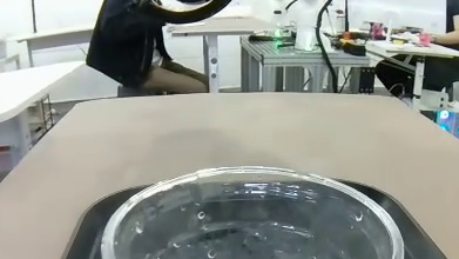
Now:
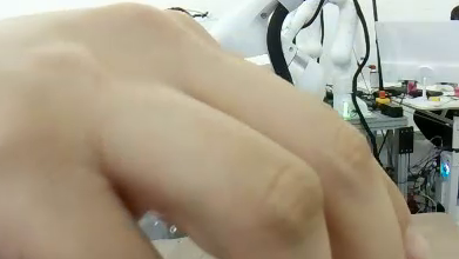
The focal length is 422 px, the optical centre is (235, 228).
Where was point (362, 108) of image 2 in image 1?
[325, 43]
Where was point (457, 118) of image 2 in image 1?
[420, 64]
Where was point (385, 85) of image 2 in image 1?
[350, 30]
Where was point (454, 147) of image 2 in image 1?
[415, 93]
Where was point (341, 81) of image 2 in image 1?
[305, 15]
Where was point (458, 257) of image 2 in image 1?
[406, 120]
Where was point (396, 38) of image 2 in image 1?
out of view
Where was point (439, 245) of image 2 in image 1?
[387, 111]
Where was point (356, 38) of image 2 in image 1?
out of view
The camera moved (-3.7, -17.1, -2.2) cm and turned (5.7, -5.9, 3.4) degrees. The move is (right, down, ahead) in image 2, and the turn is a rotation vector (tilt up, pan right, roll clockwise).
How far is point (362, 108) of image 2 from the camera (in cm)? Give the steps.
In image 1: (325, 43)
Lens distortion: too large to triangulate
Depth by eye ~ 222.5 cm
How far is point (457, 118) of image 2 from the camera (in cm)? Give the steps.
In image 1: (420, 64)
Lens distortion: too large to triangulate
Depth by eye ~ 220.8 cm
